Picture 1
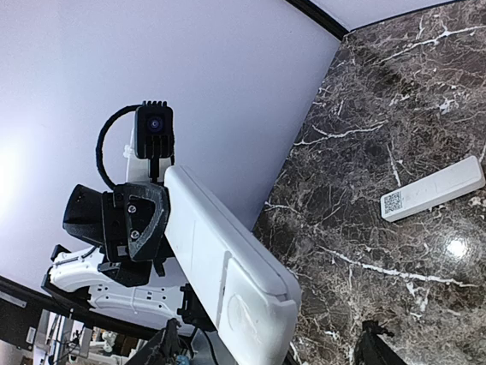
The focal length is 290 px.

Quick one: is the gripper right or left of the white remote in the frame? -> left
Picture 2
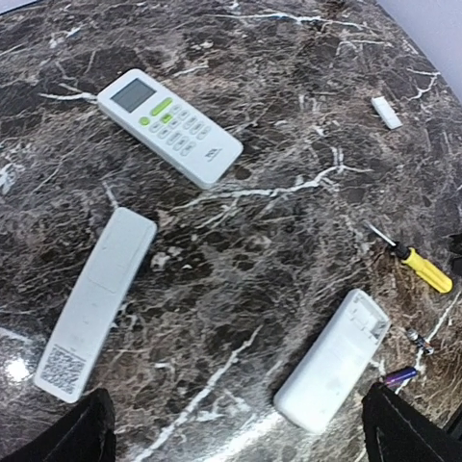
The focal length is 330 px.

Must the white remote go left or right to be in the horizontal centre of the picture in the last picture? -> right
